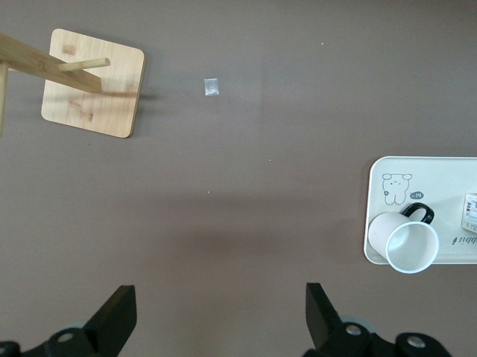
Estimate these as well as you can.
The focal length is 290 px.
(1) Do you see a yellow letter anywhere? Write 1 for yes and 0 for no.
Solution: 0
